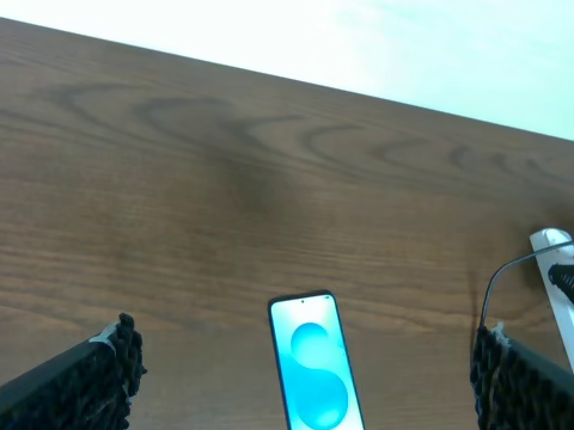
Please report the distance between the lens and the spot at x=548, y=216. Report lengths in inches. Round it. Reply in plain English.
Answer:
The depth of the spot at x=548, y=216 is 24 inches.
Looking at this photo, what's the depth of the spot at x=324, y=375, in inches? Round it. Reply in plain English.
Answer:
The scene depth at the spot at x=324, y=375 is 15 inches.
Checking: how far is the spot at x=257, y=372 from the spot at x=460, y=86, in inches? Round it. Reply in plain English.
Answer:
Measured point to point, the spot at x=257, y=372 and the spot at x=460, y=86 are 20 inches apart.
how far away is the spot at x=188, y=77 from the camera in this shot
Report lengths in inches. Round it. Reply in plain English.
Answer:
The spot at x=188, y=77 lies at roughly 20 inches from the camera.
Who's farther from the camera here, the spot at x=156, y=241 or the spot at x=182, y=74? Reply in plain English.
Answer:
Seen from the camera, of the spot at x=156, y=241 and the spot at x=182, y=74 the further one is the spot at x=182, y=74.
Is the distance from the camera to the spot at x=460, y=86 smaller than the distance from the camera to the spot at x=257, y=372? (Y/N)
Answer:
N
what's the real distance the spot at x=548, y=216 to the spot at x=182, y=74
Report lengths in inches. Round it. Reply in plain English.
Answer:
From the spot at x=548, y=216 to the spot at x=182, y=74 it is 23 inches.
